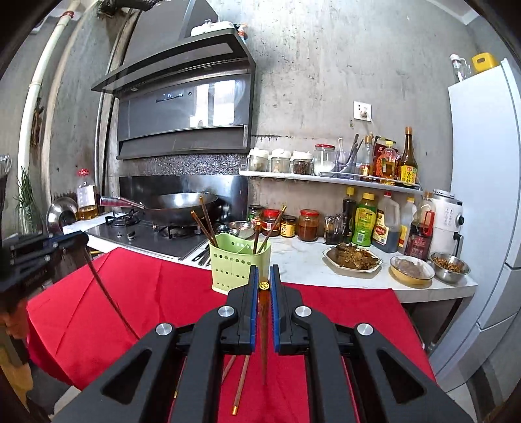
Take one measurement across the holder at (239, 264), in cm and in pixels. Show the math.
Real size ~ 14.5 cm
Edges: (210, 264), (270, 260)
Apparent size = sqrt((270 - 210)**2 + (264 - 260)**2) = 60 px
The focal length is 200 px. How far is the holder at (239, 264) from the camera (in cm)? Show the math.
Distance from the camera = focal length * real size / apparent size = 200 * 14.5 / 60 = 48.3 cm
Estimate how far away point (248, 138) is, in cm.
85.0
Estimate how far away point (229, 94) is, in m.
0.774
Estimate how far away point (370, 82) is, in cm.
67.6
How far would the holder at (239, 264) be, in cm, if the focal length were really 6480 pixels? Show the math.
Distance from the camera = focal length * real size / apparent size = 6480 * 14.5 / 60 = 1566.0 cm
